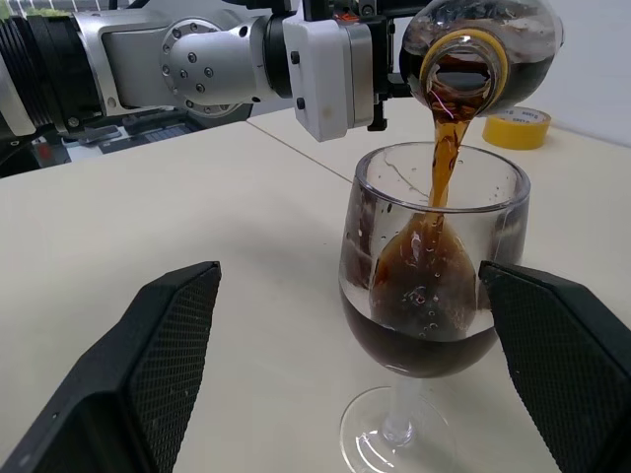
Which of the spot at 245,62 or the spot at 608,447 is the shorter distance from the camera?
(1) the spot at 608,447
(2) the spot at 245,62
(1)
how far the spot at 449,410 from the spot at 608,447
(1) 35.1 centimeters
(2) 19.7 centimeters
(2)
So how far away from us is the spot at 378,116 in this picture?
(1) 19.7 centimeters
(2) 37.6 centimeters
(1)
What's the distance from my viewpoint to the spot at 439,126?
(1) 14.6 centimeters
(2) 8.7 centimeters
(1)
What depth does the camera see the spot at 105,73 at?
(1) 22.6 centimeters
(2) 13.9 centimeters
(1)
Is the spot at 521,82 or is the spot at 449,410 the farther one from the camera?
(1) the spot at 521,82
(2) the spot at 449,410
(2)
